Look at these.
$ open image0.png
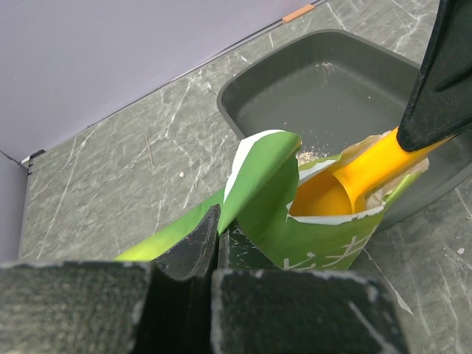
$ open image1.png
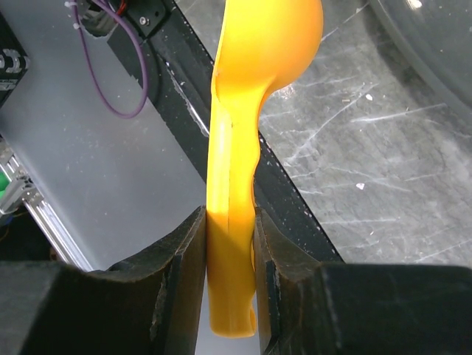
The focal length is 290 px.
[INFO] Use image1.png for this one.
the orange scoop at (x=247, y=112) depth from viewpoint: 12.5 cm
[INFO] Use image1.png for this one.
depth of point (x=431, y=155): 32.0 cm
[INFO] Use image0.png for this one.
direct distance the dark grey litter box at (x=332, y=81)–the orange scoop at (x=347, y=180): 36.5 cm
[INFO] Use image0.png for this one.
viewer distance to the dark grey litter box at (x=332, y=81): 50.7 cm
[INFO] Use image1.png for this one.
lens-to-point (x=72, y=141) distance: 54.1 cm
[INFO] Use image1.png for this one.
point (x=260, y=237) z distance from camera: 10.0 cm
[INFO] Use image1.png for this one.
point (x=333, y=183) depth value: 37.2 cm
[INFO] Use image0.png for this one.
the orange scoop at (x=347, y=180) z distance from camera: 20.0 cm
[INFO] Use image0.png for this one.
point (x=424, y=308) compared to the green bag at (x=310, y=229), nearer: the green bag at (x=310, y=229)
